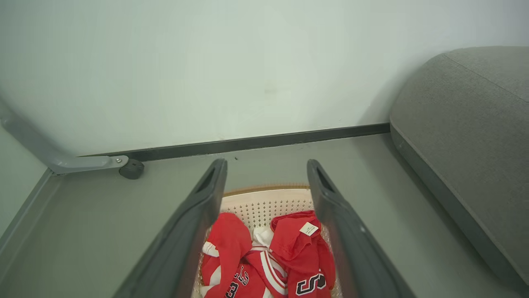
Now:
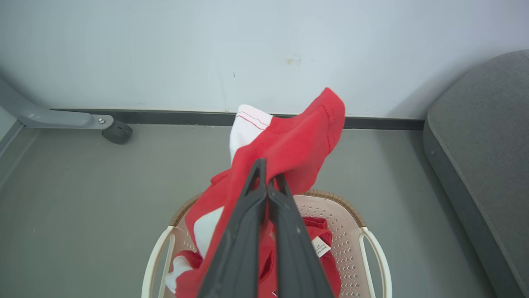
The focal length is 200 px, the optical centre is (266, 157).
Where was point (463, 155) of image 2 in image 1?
[422, 142]
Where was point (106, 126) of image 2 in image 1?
[123, 164]
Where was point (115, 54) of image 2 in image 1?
[130, 105]
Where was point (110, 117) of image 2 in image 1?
[126, 157]
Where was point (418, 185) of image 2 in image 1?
[397, 176]
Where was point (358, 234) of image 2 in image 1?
hidden
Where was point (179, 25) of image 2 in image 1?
[179, 77]
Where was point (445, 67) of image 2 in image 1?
[391, 77]
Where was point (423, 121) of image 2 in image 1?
[389, 123]
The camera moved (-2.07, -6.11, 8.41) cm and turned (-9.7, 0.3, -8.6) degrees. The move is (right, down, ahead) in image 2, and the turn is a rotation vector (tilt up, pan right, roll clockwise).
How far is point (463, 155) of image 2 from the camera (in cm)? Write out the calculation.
In image 1: (422, 142)
Lens distortion: too large to triangulate
Estimated depth ≈ 42.8 cm
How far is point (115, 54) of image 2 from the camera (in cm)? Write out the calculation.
In image 1: (130, 105)
Lens distortion: too large to triangulate
Estimated depth ≈ 38.8 cm
